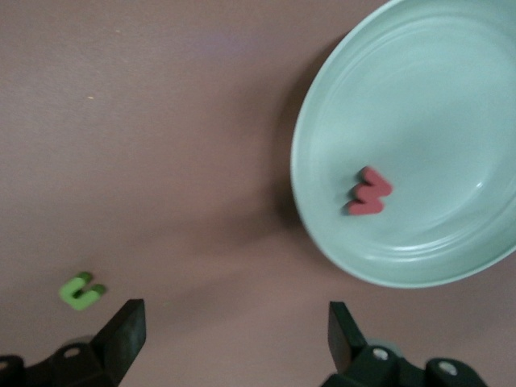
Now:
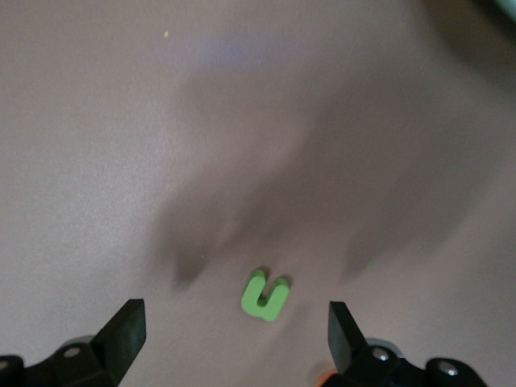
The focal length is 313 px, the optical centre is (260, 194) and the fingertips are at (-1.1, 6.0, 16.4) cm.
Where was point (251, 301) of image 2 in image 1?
[66, 291]
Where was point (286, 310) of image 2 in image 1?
[93, 307]
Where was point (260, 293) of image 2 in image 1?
[78, 289]
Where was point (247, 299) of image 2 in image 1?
[64, 289]
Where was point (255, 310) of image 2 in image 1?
[67, 299]
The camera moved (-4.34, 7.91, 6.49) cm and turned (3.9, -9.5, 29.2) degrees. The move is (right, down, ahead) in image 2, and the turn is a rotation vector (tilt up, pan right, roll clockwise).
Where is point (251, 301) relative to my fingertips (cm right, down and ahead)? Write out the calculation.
In image 1: (66, 291)
Lens distortion: small
Corrected for the turn = (66, 291) rotated by (-3.9, 9.5, -29.2) degrees = (197, 374)
Parallax in y = 374 − 301 = 73 px
Pixels from centre = 374 − 194 = 180 px
Depth = (focal length × move down − pixels from centre × move ahead) ÷ parallax = (313 × 7.91 − 180 × 6.49) ÷ 73 = (2475.83 − 1168.2) ÷ 73 = 1307.63 ÷ 73 = 17.9 cm
Right of the camera = (x − centre x) × depth ÷ focal length = (251 − 260) × 17.9 ÷ 313 = -0.5 cm
Down from the camera = (y − centre y) × depth ÷ focal length = (301 − 194) × 17.9 ÷ 313 = 6.1 cm
From the fingertips = (right, down, depth) − fingertips = (-0.5, 6.1, 17.9) − (-1.1, 6.0, 16.4) = (0.6, 0.1, 1.5) cm
Would closing now pinch that exact spot? maybe
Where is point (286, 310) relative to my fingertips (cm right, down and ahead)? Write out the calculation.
In image 1: (93, 307)
Lens distortion: small
Corrected for the turn = (93, 307) rotated by (-3.9, 9.5, -29.2) degrees = (226, 378)
Parallax in y = 378 − 310 = 68 px
Pixels from centre = 378 − 194 = 184 px
Depth = (focal length × move down − pixels from centre × move ahead) ÷ parallax = (313 × 7.91 − 184 × 6.49) ÷ 68 = (2475.83 − 1194.16) ÷ 68 = 1281.67 ÷ 68 = 18.8 cm
Right of the camera = (x − centre x) × depth ÷ focal length = (286 − 260) × 18.8 ÷ 313 = 1.6 cm
Down from the camera = (y − centre y) × depth ÷ focal length = (310 − 194) × 18.8 ÷ 313 = 7.0 cm
From the fingertips = (right, down, depth) − fingertips = (1.6, 7.0, 18.8) − (-1.1, 6.0, 16.4) = (2.7, 1.0, 2.4) cm
Would closing now pinch that exact spot? no
